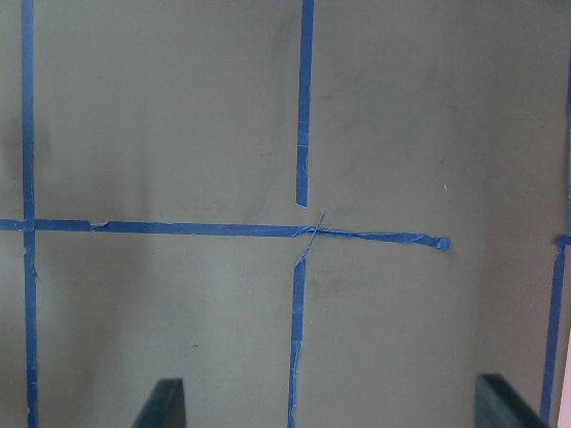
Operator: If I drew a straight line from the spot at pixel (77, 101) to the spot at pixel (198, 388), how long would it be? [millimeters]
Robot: 278mm
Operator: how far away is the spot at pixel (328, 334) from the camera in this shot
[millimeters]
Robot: 434mm
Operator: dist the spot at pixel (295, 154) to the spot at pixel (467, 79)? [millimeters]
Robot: 162mm
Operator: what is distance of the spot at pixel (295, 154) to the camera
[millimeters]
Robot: 420mm
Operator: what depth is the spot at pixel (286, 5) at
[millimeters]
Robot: 408mm
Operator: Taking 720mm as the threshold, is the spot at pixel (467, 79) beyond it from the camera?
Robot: no
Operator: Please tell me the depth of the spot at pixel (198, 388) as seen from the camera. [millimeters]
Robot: 439mm
